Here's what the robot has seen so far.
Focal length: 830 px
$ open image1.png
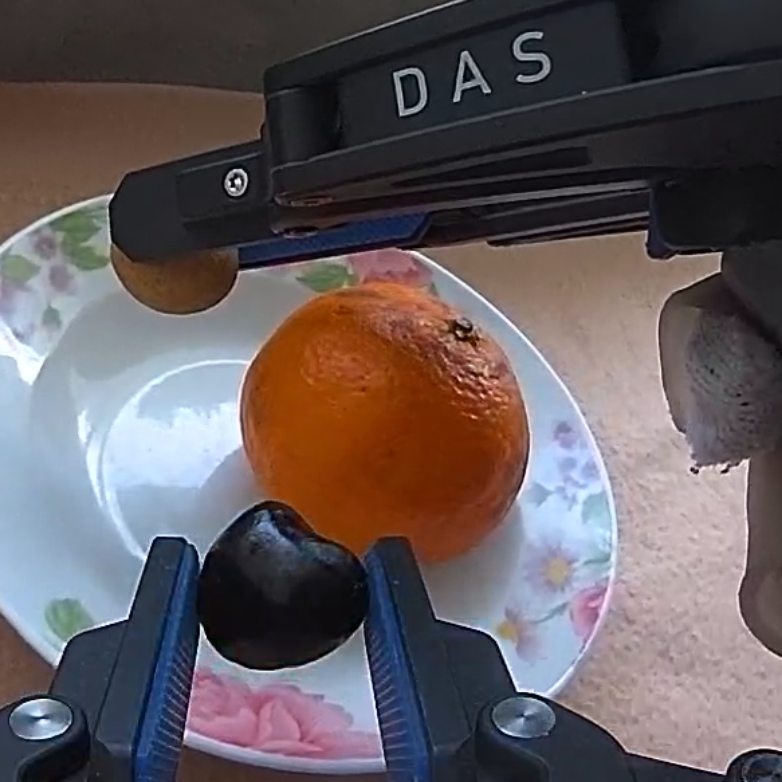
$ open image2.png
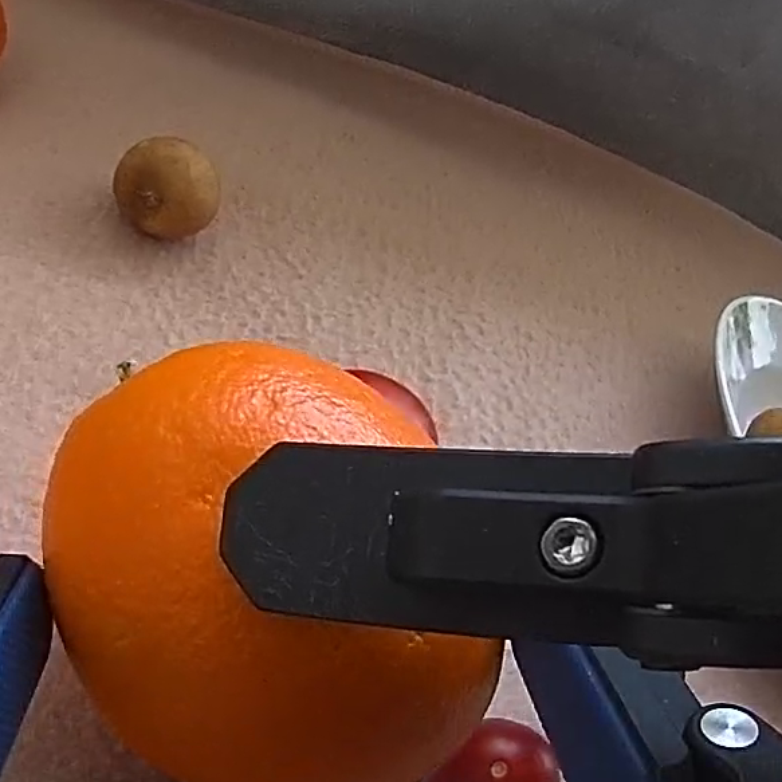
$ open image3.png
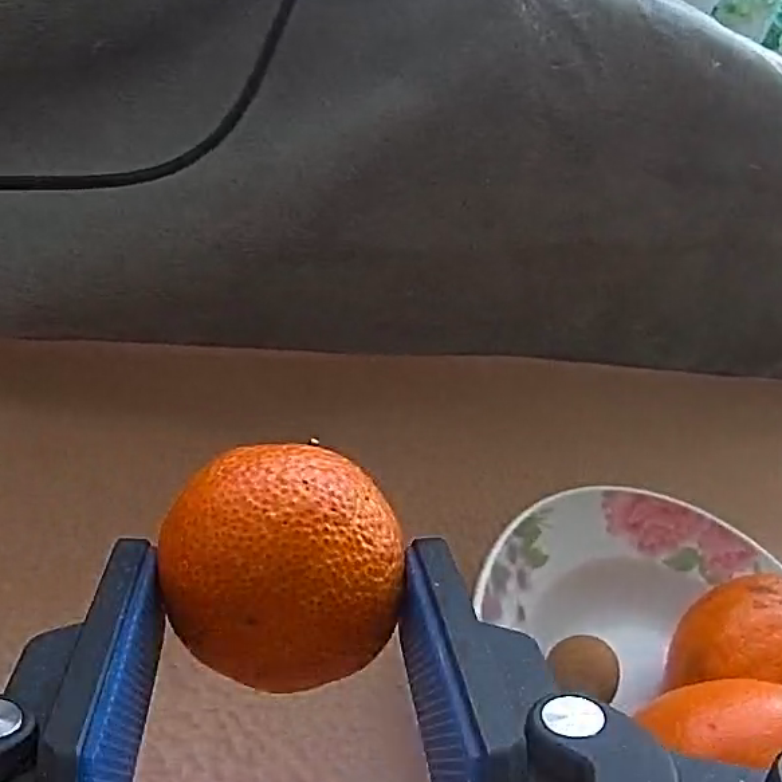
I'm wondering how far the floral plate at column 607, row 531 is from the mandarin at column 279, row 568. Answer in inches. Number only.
8.8

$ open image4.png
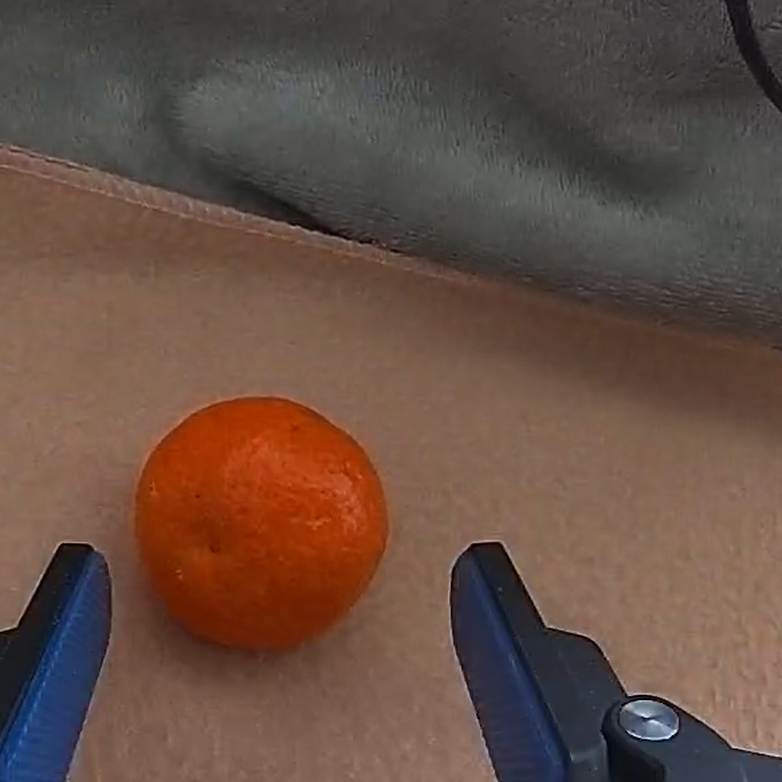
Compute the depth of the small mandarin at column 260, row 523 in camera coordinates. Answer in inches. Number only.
4.7

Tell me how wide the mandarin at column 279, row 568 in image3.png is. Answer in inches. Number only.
1.3

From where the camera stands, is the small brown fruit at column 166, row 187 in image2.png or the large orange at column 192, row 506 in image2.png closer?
large orange

